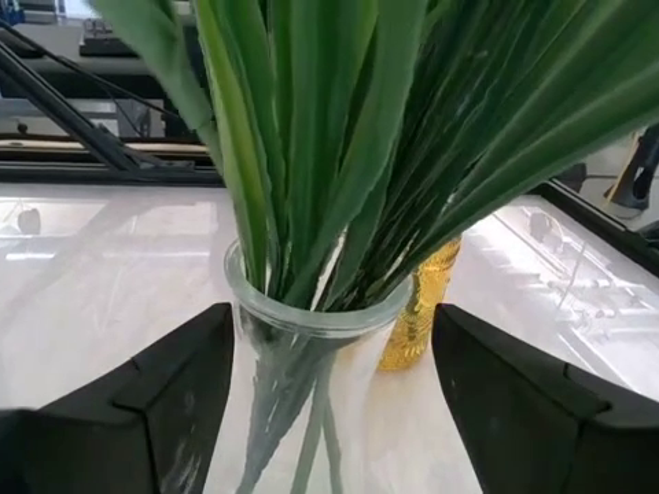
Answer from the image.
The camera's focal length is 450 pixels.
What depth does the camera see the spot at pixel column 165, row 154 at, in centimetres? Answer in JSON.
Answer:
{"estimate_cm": 50.8}
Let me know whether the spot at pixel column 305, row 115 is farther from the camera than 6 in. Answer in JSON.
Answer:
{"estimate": false}
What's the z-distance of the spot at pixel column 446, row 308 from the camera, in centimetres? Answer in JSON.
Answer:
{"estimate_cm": 10.3}
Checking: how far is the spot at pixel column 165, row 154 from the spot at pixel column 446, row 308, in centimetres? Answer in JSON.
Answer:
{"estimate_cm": 47.7}
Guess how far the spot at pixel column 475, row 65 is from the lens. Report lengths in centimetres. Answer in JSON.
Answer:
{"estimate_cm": 7.6}
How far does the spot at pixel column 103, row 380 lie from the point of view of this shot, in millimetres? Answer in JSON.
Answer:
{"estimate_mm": 63}
